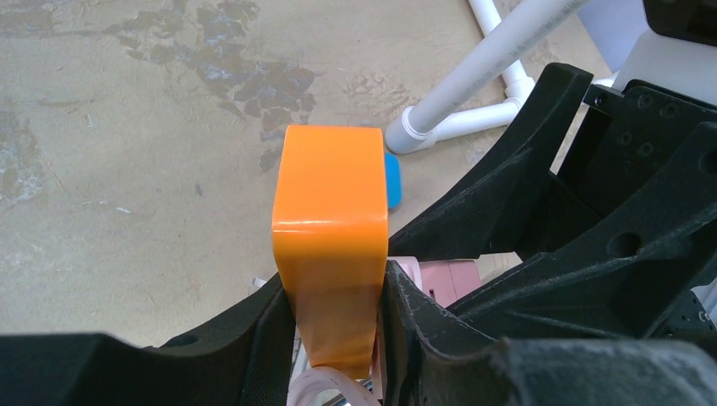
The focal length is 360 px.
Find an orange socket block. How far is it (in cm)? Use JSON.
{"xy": [330, 222], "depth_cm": 9.3}
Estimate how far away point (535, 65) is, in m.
0.50
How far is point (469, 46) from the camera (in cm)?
45.5
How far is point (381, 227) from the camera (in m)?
0.09
